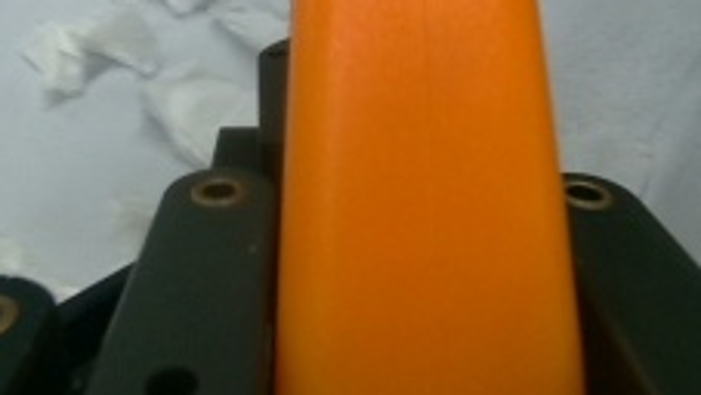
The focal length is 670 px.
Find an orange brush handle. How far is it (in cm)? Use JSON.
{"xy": [430, 359], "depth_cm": 6.2}
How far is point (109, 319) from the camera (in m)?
0.085
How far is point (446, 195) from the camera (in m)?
0.068
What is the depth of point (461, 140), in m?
0.070
